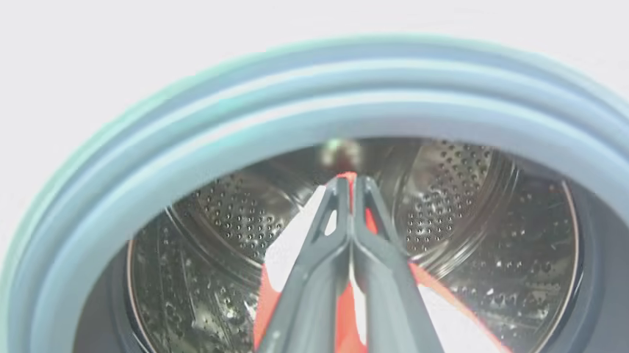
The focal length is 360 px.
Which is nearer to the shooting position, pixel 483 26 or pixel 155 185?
pixel 483 26

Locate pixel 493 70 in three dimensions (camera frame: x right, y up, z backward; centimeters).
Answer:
(5.8, 3.5, -11.1)

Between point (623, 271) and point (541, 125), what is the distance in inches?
5.16

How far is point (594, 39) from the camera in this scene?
0.10 m

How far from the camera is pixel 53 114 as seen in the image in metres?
0.13

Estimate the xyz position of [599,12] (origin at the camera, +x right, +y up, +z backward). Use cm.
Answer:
(9.0, 5.2, -10.1)

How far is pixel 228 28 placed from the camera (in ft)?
0.38

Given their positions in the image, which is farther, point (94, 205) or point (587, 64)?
point (94, 205)

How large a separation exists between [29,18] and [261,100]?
0.250ft

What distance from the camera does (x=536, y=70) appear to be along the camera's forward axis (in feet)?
0.36

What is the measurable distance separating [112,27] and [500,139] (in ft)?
0.44

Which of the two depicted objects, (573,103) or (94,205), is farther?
(94,205)

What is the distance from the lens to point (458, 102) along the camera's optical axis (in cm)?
11.5

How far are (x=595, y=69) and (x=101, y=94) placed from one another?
16.7 centimetres

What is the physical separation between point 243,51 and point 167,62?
0.03 meters

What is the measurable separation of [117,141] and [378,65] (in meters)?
0.09

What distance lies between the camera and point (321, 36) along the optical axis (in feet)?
0.37

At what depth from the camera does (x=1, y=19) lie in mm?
118

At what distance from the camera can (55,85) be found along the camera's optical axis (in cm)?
12.8

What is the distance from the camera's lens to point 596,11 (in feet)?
0.33

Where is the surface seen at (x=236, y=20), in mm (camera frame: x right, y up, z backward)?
(-24, 49, -115)
